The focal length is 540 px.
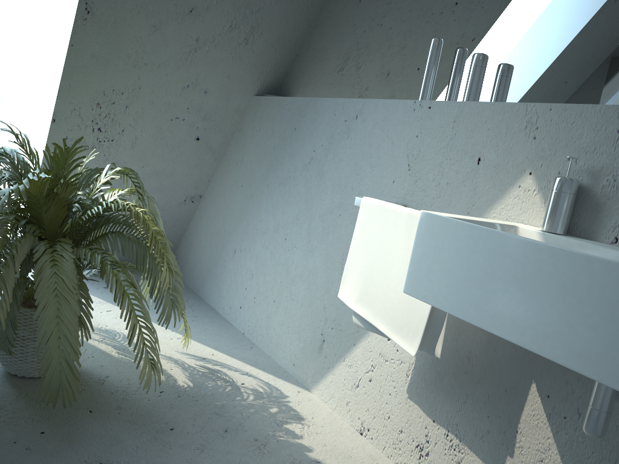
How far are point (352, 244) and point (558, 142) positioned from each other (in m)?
0.69

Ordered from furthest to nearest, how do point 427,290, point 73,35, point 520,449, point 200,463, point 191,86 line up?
point 191,86 > point 73,35 > point 200,463 > point 520,449 > point 427,290

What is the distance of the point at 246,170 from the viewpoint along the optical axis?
2900 mm

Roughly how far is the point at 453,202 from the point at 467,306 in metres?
0.63

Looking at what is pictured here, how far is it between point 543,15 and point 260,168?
5.04 feet

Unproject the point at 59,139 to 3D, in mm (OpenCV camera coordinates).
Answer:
(-1266, -467, 2714)

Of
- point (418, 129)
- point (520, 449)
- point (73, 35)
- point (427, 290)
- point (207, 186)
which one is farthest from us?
point (207, 186)

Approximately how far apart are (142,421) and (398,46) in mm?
1690

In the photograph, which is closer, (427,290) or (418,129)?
(427,290)

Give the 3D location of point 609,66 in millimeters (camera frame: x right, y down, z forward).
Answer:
(807, -444, 1441)

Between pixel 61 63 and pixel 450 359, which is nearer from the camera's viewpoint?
pixel 450 359

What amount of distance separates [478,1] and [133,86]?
1.64 meters

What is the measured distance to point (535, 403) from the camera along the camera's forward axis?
1.42m

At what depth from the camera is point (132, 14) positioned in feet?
7.69

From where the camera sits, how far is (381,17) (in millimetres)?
2247

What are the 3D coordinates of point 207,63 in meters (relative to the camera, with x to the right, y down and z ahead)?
(-0.51, -0.83, 2.65)

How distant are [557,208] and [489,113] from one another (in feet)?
1.34

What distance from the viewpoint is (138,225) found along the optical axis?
1905 millimetres

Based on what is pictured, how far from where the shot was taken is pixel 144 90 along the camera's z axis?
265 cm

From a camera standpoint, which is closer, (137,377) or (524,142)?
(524,142)

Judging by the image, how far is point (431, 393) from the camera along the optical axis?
171 centimetres

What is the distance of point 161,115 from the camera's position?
2.80 m

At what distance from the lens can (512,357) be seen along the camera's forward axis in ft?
4.87
